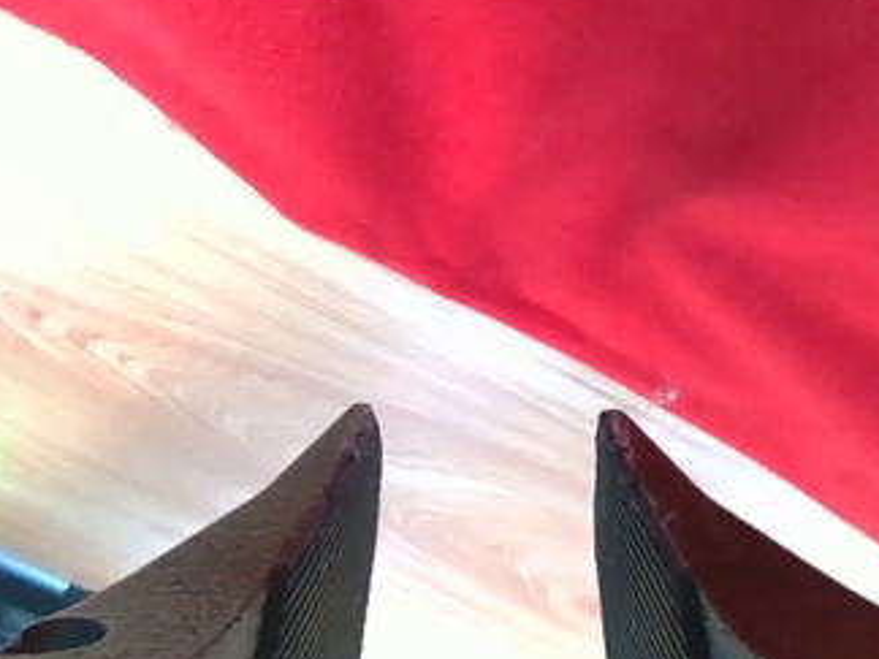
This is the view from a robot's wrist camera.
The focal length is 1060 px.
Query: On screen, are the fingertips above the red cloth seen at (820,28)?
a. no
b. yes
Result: a
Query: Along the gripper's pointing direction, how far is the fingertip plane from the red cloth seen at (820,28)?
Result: 2.4cm
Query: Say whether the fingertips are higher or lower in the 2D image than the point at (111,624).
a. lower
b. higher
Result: b
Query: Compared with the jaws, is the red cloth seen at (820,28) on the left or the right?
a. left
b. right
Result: b
